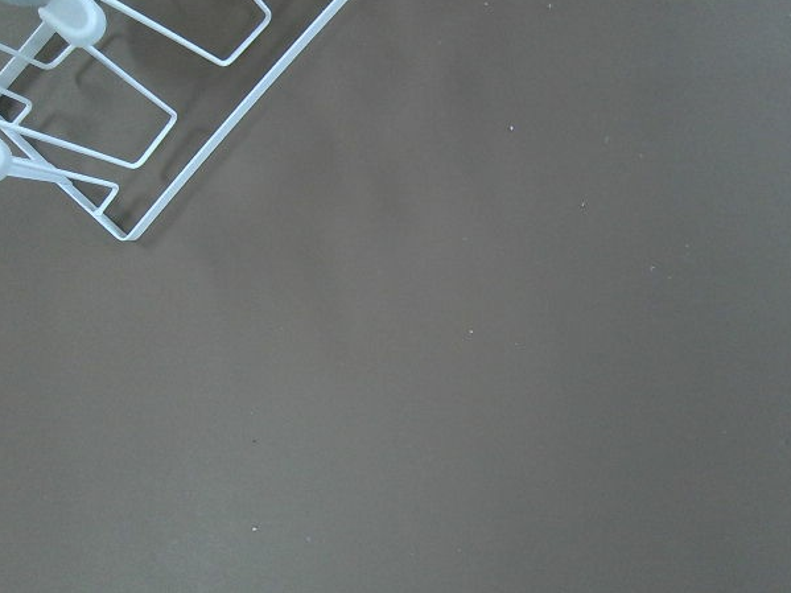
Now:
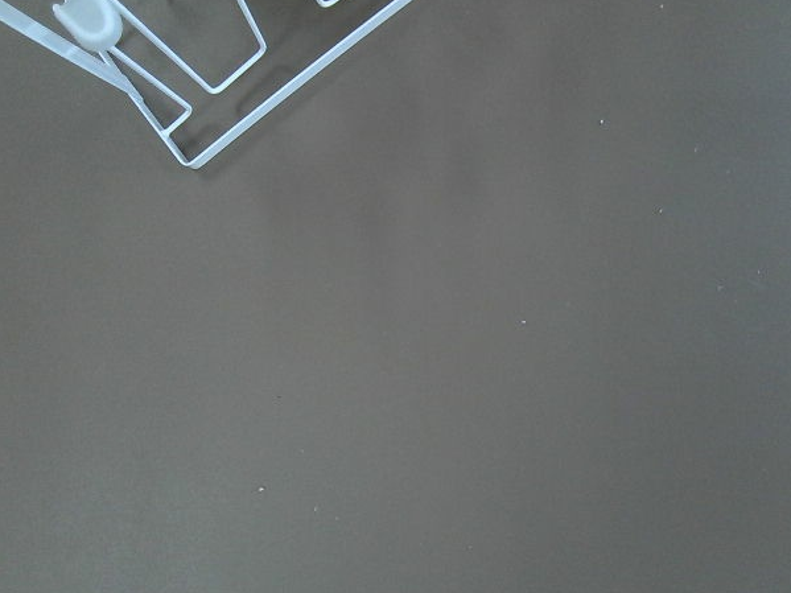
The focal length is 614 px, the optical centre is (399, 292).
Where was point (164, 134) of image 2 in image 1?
[97, 213]
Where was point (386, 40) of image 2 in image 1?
[292, 85]
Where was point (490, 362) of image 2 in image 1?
[447, 374]
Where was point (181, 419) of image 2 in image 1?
[167, 476]
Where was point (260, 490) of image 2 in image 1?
[254, 530]
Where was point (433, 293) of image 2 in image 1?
[381, 319]
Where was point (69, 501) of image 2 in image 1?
[78, 569]
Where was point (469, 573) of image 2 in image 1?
[462, 574]
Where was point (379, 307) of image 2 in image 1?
[333, 340]
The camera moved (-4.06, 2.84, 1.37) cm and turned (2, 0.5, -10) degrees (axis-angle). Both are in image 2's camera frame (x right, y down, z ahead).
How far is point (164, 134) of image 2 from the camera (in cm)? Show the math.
Same point in image 1: (97, 213)
Lens distortion: small
Without the rotation = (97, 213) rotated by (-2, -0.5, 10) degrees = (108, 183)
Disparity in x = 108 - 164 = -56 px
Pixels from centre = 108 - 399 = -291 px
Depth = (focal length * move right - pixels from centre * move ahead) / disparity = (614 * (-4.06) - (-291) * 1.37) / (-56) = (-2492.84 - (-398.67)) / (-56) = -2094.17 / (-56) = 37.4 cm
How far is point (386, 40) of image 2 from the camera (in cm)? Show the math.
Same point in image 1: (292, 85)
Lens distortion: small
Without the rotation = (292, 85) rotated by (-2, -0.5, 10) degrees = (323, 93)
Disparity in x = 323 - 386 = -63 px
Pixels from centre = 323 - 399 = -76 px
Depth = (focal length * move right - pixels from centre * move ahead) / disparity = (614 * (-4.06) - (-76) * 1.37) / (-63) = (-2492.84 - (-104.12)) / (-63) = -2388.72 / (-63) = 37.9 cm
